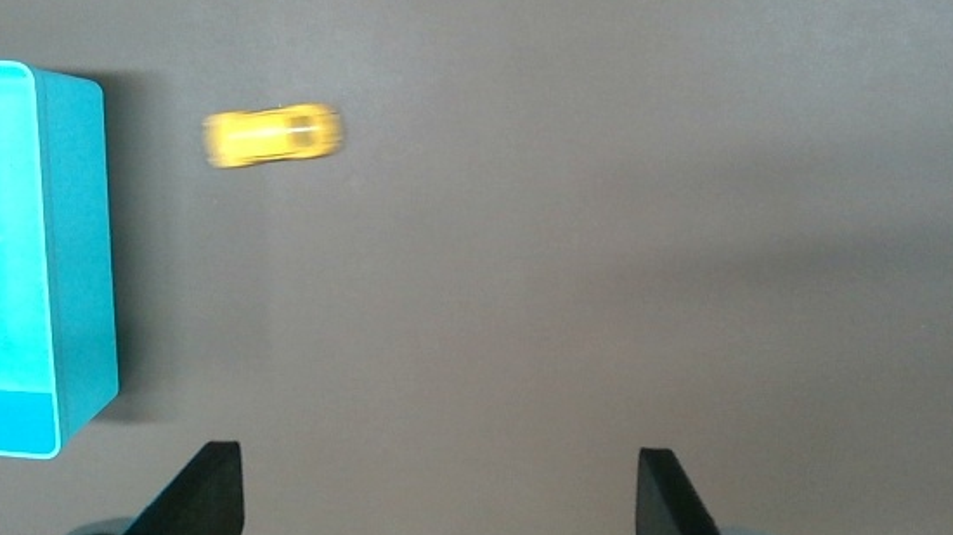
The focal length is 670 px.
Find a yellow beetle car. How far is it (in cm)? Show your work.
Position in the image: (302, 130)
Endpoints: (207, 142), (341, 128)
Size in pixels = sqrt((341 - 207)**2 + (142 - 128)**2) = 135 px
Real size ~ 12.4 cm
Distance from the camera = focal length * real size / size in pixels = 670 * 12.4 / 135 = 61.5 cm
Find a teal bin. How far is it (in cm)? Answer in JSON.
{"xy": [18, 264], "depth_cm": 63.2}
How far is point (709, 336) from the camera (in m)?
0.60
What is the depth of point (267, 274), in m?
0.62
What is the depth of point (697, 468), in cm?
62.0
